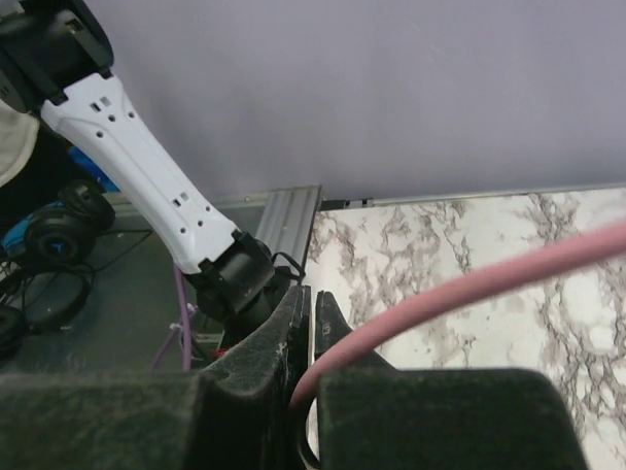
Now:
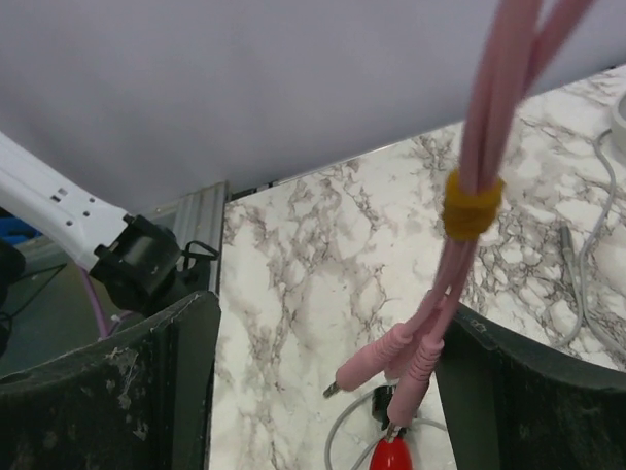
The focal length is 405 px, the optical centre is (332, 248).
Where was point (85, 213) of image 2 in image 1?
[199, 223]
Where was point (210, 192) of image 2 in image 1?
[302, 193]
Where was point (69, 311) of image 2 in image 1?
[147, 283]
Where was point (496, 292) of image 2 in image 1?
[600, 415]
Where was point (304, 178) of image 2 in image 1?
[402, 207]
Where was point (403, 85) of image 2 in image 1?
[536, 135]
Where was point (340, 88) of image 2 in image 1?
[467, 124]
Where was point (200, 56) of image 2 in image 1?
[333, 62]
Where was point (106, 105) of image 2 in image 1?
[226, 90]
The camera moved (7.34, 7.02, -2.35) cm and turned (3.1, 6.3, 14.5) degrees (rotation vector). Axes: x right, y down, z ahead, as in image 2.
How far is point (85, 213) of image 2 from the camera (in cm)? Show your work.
In image 1: (199, 223)
Lens distortion: small
Without the rotation = (199, 223) rotated by (-3.1, -6.3, -14.5) degrees = (149, 285)
Parallax in y = 285 − 213 = 72 px
Pixels from centre = 285 − 248 = 37 px
Depth = (focal length × move down − pixels from centre × move ahead) ÷ parallax = (405 × 7.02 − 37 × (-2.35)) ÷ 72 = (2843.1 − (-86.95)) ÷ 72 = 2930.05 ÷ 72 = 40.7 cm
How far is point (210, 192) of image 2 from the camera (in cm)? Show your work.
In image 1: (302, 193)
Lens distortion: small
Without the rotation = (302, 193) rotated by (-3.1, -6.3, -14.5) degrees = (247, 229)
Parallax in x = 247 − 210 = 37 px
Pixels from centre = 247 − 332 = -85 px
Depth = (focal length × move right − pixels from centre × move ahead) ÷ parallax = (405 × 7.34 − (-85) × (-2.35)) ÷ 37 = (2972.7 − 199.75) ÷ 37 = 2772.95 ÷ 37 = 74.9 cm
